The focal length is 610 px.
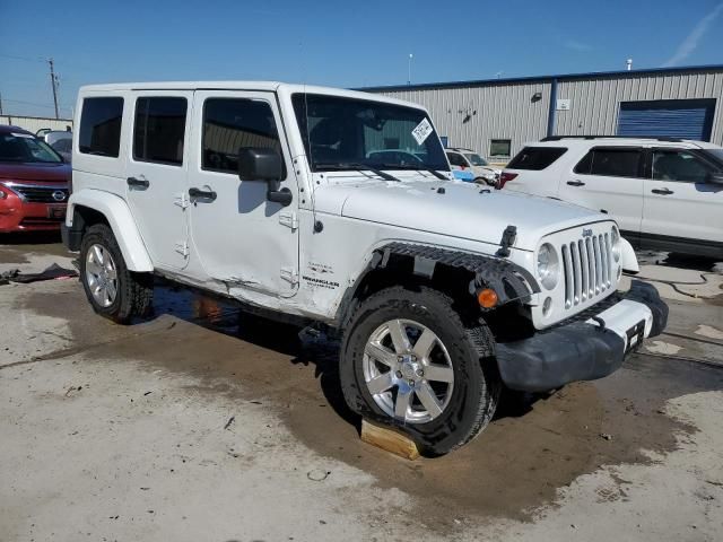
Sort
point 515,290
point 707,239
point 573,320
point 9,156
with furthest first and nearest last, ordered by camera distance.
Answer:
point 9,156
point 707,239
point 573,320
point 515,290

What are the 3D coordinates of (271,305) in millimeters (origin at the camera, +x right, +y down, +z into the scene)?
(-612, 235, 4137)

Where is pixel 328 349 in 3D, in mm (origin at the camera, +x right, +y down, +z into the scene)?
(-288, 679, 5246)

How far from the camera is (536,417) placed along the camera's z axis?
13.1 ft

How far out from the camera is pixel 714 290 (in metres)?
7.82

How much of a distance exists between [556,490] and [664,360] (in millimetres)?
2591

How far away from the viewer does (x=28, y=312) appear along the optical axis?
19.9 ft

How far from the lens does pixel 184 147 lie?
14.9 ft

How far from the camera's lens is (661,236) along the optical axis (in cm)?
898

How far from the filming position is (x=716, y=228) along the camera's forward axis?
857 centimetres

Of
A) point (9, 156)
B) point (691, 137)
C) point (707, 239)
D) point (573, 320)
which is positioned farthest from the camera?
point (691, 137)

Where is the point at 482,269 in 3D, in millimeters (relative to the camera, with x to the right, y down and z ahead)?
(586, -8, 2928)

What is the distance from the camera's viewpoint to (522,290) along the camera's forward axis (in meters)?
2.87

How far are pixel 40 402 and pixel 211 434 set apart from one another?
129cm

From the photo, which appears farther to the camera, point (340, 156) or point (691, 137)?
point (691, 137)

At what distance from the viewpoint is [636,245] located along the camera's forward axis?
9211mm

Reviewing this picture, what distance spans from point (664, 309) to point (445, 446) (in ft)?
6.06

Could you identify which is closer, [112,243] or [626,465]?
[626,465]

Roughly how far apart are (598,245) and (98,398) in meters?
3.40

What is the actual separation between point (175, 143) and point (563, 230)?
2.94 metres

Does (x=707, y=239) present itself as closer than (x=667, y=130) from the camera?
Yes

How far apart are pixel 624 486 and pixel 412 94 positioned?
28.3m

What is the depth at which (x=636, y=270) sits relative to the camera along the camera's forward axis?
4.28m
